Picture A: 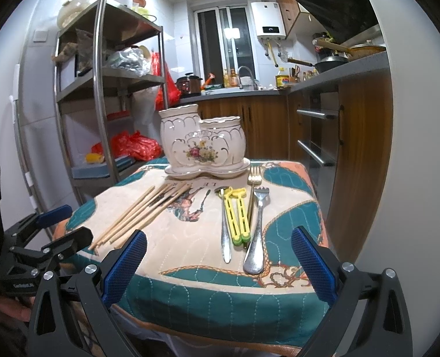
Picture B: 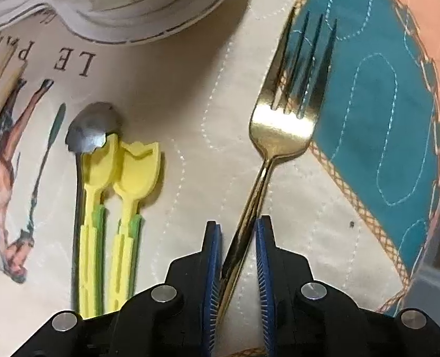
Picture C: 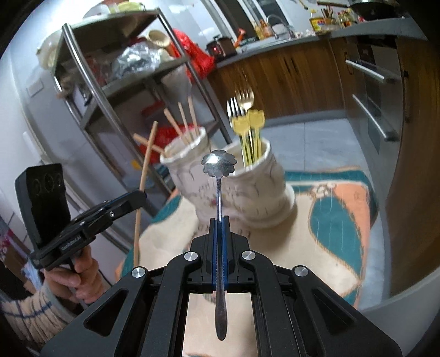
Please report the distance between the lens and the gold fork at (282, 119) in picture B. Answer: 0.13 meters
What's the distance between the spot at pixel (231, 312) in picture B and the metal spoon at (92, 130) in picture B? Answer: 0.10 meters
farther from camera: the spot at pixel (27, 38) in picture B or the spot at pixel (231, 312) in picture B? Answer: the spot at pixel (27, 38) in picture B
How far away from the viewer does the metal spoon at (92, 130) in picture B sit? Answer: 0.14 meters
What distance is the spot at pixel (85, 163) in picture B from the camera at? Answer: 0.14 meters
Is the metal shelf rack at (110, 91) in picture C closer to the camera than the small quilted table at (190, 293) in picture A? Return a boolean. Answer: false
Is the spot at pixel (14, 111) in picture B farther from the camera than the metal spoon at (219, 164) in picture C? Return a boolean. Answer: true
